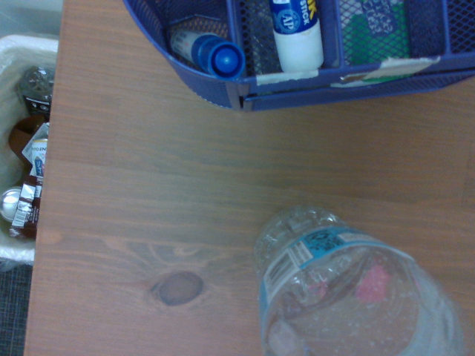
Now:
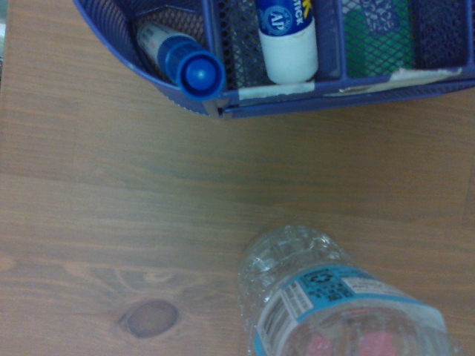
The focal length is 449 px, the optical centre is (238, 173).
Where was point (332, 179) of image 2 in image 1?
[340, 165]
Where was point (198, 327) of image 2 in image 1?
[221, 297]
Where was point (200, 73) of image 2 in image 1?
[226, 59]
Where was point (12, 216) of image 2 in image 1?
[61, 196]
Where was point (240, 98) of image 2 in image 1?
[258, 83]
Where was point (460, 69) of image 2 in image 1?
[439, 57]
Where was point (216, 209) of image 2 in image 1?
[237, 191]
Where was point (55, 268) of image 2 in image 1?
[97, 242]
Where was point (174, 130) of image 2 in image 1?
[201, 121]
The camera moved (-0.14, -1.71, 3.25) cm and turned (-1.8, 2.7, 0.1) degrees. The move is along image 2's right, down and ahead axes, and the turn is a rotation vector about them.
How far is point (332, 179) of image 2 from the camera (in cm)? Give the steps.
Same point in image 1: (340, 165)
Lens distortion: small
Without the rotation = (340, 165) rotated by (1.8, -2.7, -0.1) degrees = (318, 151)
Parallax in y = 151 − 179 = -28 px
Pixels from centre = 151 − 173 = -22 px
Depth = (focal length × move down − pixels from centre × move ahead) / parallax = (449 × (-1.71) − (-22) × 3.25) / (-28) = (-767.79 − (-71.5)) / (-28) = -696.29 / (-28) = 24.9 cm
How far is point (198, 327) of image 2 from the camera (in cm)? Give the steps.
Same point in image 1: (221, 297)
Lens distortion: small
Without the rotation = (221, 297) rotated by (1.8, -2.7, -0.1) degrees = (200, 282)
Parallax in y = 282 − 327 = -45 px
Pixels from centre = 282 − 173 = 109 px
Depth = (focal length × move down − pixels from centre × move ahead) / parallax = (449 × (-1.71) − 109 × 3.25) / (-45) = (-767.79 − 354.25) / (-45) = -1122.04 / (-45) = 24.9 cm
